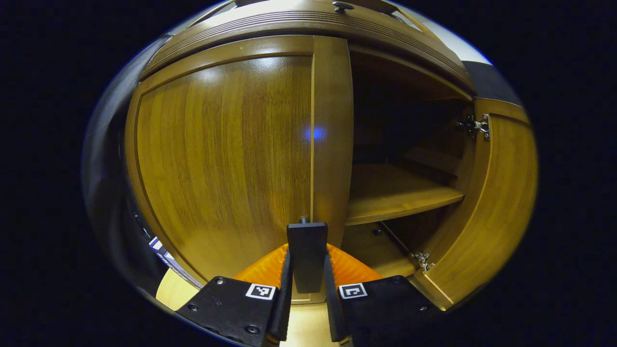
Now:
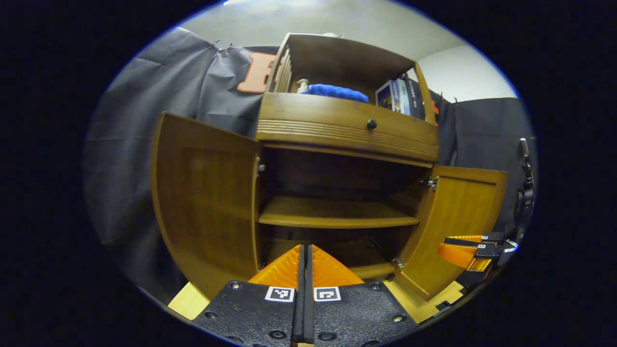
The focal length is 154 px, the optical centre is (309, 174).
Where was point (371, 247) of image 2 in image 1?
[378, 232]
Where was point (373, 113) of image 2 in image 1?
out of view
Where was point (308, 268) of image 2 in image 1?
on the gripper
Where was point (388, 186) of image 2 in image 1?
[398, 139]
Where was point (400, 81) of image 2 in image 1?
out of view
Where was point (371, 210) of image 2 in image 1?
[380, 177]
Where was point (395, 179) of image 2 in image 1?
[409, 126]
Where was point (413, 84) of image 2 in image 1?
out of view
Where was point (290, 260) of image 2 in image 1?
on the gripper
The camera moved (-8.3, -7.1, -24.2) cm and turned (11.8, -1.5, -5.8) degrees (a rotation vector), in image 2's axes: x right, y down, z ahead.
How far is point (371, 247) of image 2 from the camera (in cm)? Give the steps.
Same point in image 1: (378, 232)
Lens distortion: too large to triangulate
Depth by eye ≈ 63.9 cm
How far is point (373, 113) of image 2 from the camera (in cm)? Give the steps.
Same point in image 1: out of view, so can't triangulate
Depth by eye ≈ 33.8 cm
